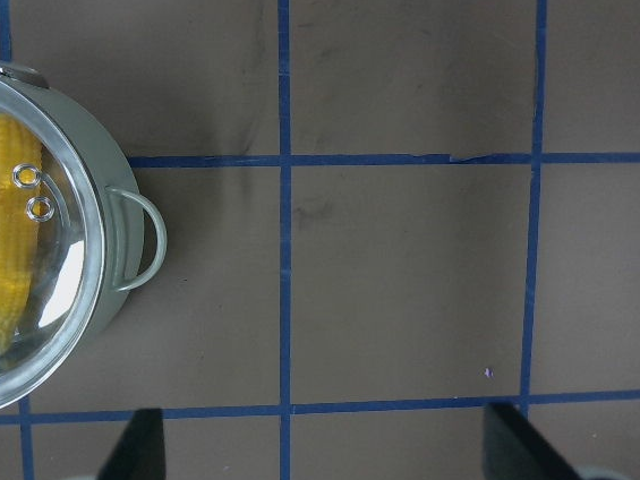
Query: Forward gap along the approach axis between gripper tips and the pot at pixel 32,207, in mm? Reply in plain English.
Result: Along the tool axis, the pot at pixel 32,207 sits beyond the tool tip by 233 millimetres.
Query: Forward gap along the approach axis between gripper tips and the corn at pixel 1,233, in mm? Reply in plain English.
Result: Along the tool axis, the corn at pixel 1,233 sits beyond the tool tip by 224 millimetres.
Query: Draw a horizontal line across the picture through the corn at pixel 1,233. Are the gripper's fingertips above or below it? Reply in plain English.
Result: In the picture, the gripper's fingertips are below the corn at pixel 1,233.
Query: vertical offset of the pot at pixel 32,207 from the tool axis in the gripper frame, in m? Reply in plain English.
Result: The up/down move of the end effector in its own frame that lines it up with the pot at pixel 32,207 is 0.048 metres up.
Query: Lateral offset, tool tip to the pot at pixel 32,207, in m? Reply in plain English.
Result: With respect to the gripper tips, the lateral displacement of the pot at pixel 32,207 is 0.196 metres to the left.
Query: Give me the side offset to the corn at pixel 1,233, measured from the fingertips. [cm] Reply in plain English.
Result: Taken left-right from the claw, the corn at pixel 1,233 is located 21.5 centimetres to the left.
